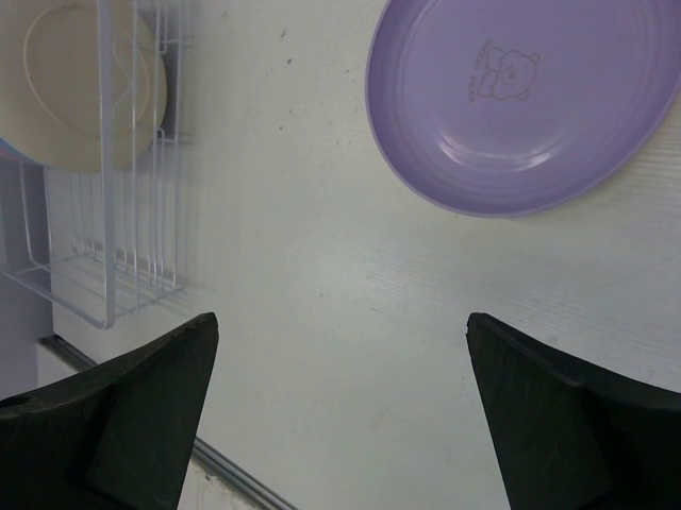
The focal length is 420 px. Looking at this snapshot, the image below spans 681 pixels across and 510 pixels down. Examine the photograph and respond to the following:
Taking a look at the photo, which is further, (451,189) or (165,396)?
(451,189)

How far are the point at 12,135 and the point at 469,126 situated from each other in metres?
0.40

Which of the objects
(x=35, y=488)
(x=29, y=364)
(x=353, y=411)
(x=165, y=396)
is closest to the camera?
(x=35, y=488)

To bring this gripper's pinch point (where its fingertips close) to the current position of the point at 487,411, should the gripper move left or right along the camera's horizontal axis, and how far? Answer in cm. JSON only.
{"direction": "right", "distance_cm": 4.6}

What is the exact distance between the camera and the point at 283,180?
0.43 metres

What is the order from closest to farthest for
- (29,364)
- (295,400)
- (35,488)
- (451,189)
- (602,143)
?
(35,488), (602,143), (451,189), (295,400), (29,364)

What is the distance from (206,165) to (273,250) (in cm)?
13.9

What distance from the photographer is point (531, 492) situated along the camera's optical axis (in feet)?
0.33

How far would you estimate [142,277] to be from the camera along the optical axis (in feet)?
1.97

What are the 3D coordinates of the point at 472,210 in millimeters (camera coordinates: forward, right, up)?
(284, 86, 32)

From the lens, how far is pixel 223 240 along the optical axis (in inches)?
19.30

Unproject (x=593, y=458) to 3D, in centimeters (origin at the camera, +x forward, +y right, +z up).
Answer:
(7.5, 4.5, -3.6)

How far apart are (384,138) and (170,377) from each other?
256mm

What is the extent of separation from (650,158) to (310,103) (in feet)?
0.91

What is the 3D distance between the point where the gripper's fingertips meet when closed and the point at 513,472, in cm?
6.9

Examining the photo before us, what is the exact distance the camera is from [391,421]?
0.39m

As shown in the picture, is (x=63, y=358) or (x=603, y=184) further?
(x=63, y=358)

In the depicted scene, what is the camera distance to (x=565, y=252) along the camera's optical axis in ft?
0.95

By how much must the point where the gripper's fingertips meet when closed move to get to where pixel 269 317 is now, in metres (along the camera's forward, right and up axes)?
(0.315, -0.082, -0.043)

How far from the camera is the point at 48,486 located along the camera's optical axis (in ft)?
0.21

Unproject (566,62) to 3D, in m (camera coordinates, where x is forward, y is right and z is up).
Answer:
(0.263, 0.140, 0.125)

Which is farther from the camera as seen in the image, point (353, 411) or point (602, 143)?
point (353, 411)

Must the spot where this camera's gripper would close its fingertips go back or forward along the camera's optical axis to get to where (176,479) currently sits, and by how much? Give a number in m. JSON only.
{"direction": "back", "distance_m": 0.037}

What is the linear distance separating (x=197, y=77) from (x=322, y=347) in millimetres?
339

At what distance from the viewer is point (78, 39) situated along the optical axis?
38.7 centimetres

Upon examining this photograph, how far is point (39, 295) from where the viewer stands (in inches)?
32.33

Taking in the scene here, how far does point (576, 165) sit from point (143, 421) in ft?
0.89
